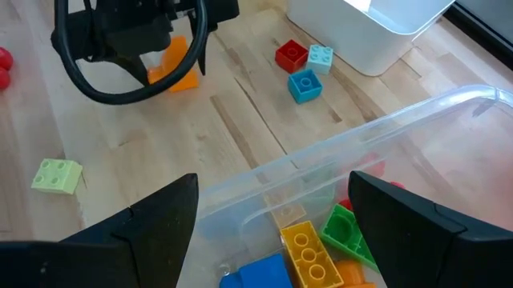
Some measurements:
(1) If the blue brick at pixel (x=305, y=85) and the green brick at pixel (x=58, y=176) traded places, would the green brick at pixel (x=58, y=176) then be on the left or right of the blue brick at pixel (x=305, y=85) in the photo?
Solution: right
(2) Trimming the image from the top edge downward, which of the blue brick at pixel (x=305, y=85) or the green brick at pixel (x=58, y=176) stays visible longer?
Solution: the green brick
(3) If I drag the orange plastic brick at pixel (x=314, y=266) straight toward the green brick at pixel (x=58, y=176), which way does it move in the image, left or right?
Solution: left
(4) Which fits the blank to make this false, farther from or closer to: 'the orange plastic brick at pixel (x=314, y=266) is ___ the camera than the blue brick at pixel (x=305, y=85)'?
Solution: farther from
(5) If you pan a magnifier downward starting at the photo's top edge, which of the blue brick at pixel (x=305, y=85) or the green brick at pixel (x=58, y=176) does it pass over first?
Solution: the blue brick
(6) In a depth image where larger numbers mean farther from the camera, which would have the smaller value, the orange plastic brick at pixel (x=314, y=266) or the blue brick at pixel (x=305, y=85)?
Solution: the orange plastic brick
